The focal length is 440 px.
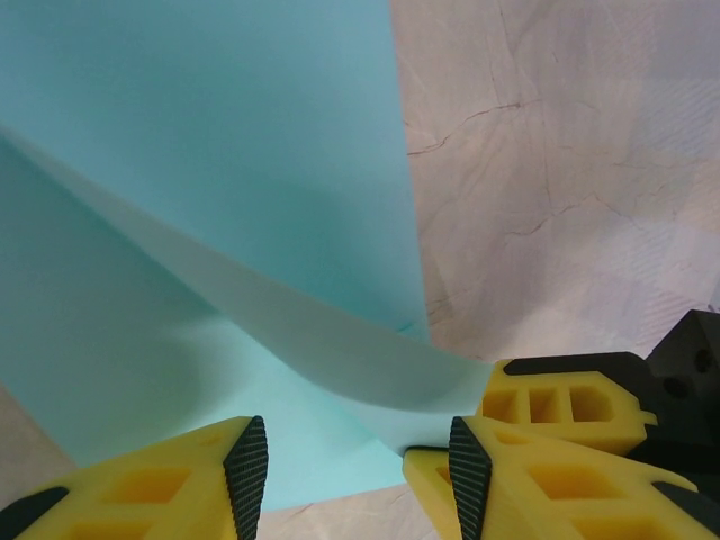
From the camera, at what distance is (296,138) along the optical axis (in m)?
0.09

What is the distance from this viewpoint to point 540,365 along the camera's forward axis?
0.428ft

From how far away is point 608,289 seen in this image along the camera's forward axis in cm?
25.4

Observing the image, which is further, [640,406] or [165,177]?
[640,406]

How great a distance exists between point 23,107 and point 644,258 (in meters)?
0.32

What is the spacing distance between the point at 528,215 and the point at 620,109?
7.3cm

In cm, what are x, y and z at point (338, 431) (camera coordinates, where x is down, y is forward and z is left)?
(4.9, 13.4, 0.5)

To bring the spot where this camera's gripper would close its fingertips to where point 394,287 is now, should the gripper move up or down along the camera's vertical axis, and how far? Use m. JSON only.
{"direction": "up", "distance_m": 0.031}

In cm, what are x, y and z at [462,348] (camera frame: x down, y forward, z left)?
(2.9, 16.7, -4.1)

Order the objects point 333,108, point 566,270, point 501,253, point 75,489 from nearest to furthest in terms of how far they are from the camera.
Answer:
point 75,489 < point 333,108 < point 501,253 < point 566,270

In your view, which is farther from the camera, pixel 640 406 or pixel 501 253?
pixel 501 253

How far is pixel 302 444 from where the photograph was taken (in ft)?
0.41

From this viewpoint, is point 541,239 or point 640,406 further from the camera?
point 541,239

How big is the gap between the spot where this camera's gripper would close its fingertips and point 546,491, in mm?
37

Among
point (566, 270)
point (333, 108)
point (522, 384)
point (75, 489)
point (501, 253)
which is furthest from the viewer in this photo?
point (566, 270)

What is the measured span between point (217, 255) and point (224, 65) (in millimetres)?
36

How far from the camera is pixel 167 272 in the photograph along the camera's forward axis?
8.4cm

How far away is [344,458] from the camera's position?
0.463ft

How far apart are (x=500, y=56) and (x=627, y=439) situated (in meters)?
0.11

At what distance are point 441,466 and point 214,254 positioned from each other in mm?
84

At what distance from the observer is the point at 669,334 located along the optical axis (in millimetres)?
139

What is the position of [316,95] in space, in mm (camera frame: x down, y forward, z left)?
(-37, 92, 8)

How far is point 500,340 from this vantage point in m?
0.18

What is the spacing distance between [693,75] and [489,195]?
0.584 ft

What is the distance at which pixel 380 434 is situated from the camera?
0.13 m

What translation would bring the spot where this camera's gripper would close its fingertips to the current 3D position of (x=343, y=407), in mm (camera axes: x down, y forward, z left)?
(5, 39, 4)

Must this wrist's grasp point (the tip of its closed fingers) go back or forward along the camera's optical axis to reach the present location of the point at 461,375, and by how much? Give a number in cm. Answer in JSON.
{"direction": "forward", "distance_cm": 2.7}
